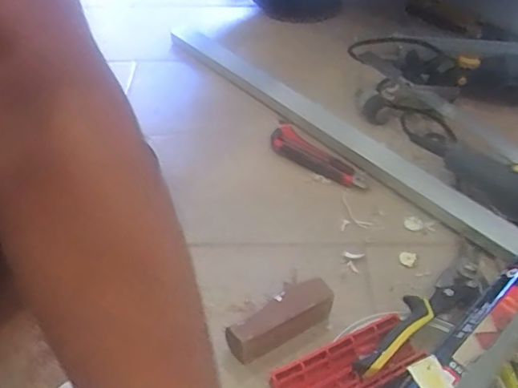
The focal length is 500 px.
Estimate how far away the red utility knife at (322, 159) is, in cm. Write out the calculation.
Edge pixels: (275, 128), (363, 189)
Physical size parallel to the image plane: about 14.4 cm
Size in pixels = sqrt((363 - 275)^2 + (189 - 128)^2) = 107 px
Distance = focal length * physical size / size in pixels = 500 * 14.4 / 107 = 67.3 cm
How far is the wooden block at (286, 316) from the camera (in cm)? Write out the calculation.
Edge pixels: (228, 347), (330, 288)
Physical size parallel to the image plane: about 11.3 cm
Size in pixels = sqrt((330 - 228)^2 + (347 - 288)^2) = 118 px
Distance = focal length * physical size / size in pixels = 500 * 11.3 / 118 = 47.9 cm
